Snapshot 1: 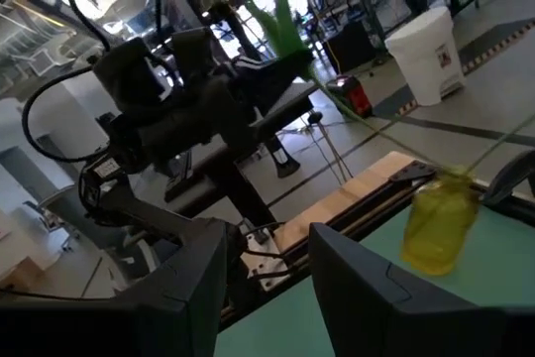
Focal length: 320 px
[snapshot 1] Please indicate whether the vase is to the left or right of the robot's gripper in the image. Right.
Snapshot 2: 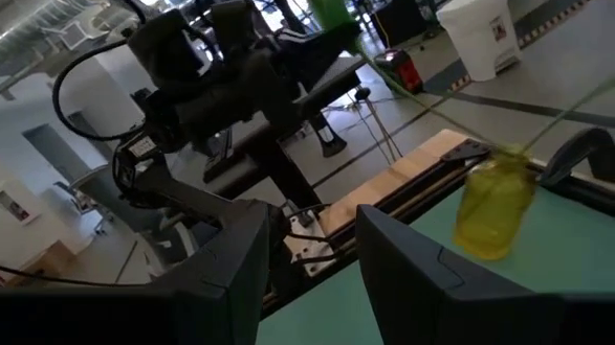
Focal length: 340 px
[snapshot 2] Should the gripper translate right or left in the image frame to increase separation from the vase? Left.
